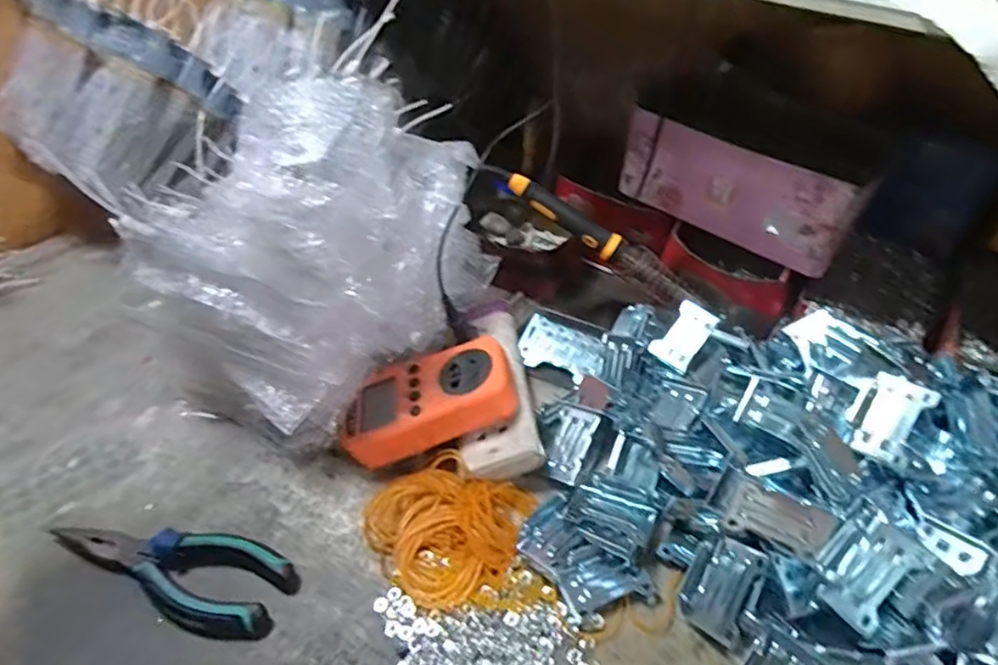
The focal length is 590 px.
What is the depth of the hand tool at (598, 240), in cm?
51.3
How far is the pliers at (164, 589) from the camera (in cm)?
37.1
